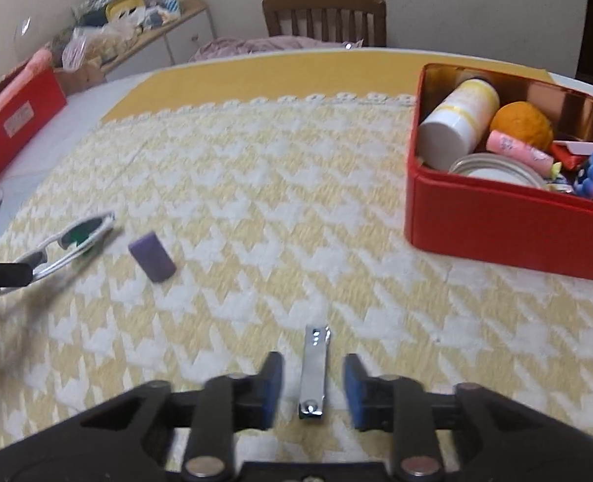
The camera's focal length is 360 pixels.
What's the spatial distance between the spot at (514,222) and the spot at (322,24)?
Options: 4577 mm | 535 mm | 2238 mm | 1094 mm
1094 mm
Tell me the distance from the camera to the spot at (326,262).
Options: 240 mm | 117 mm
240 mm
What distance separates the spot at (469,393) from the camera?
Options: 20 mm | 10 mm | 79 mm | 40 mm
79 mm
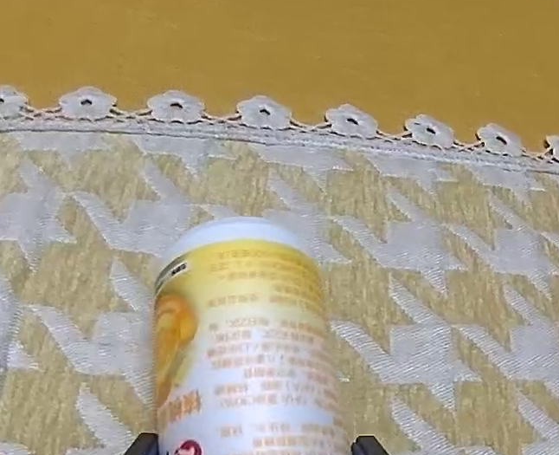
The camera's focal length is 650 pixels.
What's the spatial distance between the spot at (86,182) and the spot at (286,312)?
Options: 178 mm | 103 mm
103 mm
Tell me the distance from the camera to the spot at (369,108).
Options: 166 mm | 273 mm | 101 mm
273 mm
What distance separates the spot at (366,343) from the camera?
Options: 321 mm | 200 mm
200 mm
